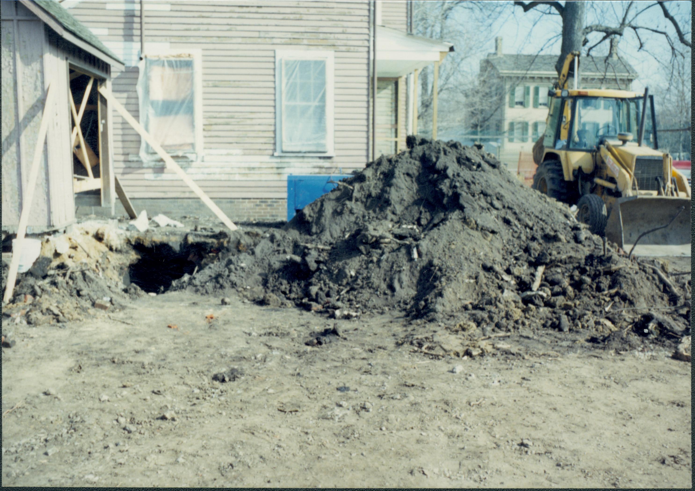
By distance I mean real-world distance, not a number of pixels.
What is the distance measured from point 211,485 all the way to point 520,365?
3167mm

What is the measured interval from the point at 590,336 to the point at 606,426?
2258 mm

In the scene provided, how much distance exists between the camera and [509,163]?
32375mm

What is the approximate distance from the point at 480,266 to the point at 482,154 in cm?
298

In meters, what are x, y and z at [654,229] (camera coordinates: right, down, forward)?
(4.83, -0.26, 9.26)

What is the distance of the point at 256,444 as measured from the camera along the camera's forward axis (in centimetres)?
385

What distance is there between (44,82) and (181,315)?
3.80m

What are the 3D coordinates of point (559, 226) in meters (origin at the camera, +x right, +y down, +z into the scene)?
(3.09, -0.27, 8.55)

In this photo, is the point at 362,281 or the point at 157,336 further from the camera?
the point at 362,281

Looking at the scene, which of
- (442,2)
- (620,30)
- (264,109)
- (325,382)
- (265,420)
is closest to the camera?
(265,420)

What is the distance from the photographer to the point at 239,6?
42.6ft

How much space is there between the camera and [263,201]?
13461 mm

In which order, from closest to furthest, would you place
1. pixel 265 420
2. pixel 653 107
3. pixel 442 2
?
1. pixel 265 420
2. pixel 653 107
3. pixel 442 2

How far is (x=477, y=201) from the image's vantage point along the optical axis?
28.1ft

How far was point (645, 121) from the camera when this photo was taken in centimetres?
1096

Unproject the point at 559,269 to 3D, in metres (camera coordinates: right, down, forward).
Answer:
(2.72, 0.31, 7.54)

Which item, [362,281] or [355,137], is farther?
[355,137]

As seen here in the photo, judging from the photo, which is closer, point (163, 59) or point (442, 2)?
point (163, 59)

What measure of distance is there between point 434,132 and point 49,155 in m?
9.05

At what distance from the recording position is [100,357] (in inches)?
214

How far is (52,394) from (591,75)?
3315 cm

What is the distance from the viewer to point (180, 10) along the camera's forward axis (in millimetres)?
12805

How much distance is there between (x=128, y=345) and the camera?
228 inches
